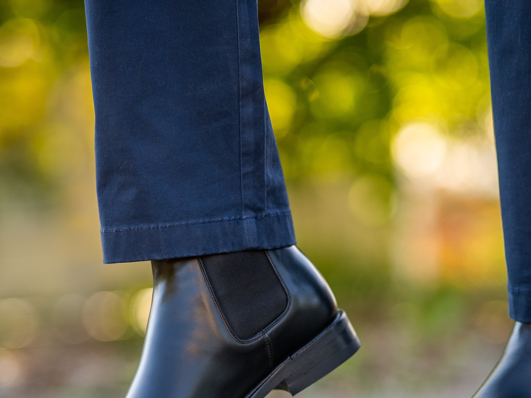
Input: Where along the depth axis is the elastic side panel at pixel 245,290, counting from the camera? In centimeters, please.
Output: 93.6 cm.
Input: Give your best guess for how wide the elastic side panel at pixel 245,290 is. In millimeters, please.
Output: 65 mm.
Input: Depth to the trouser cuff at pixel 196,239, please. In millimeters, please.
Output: 900 mm.
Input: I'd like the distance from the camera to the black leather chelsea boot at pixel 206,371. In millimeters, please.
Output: 908 mm.
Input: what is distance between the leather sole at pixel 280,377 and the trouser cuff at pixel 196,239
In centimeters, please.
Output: 13.9 cm.
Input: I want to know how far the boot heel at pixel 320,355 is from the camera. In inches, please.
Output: 38.7 in.
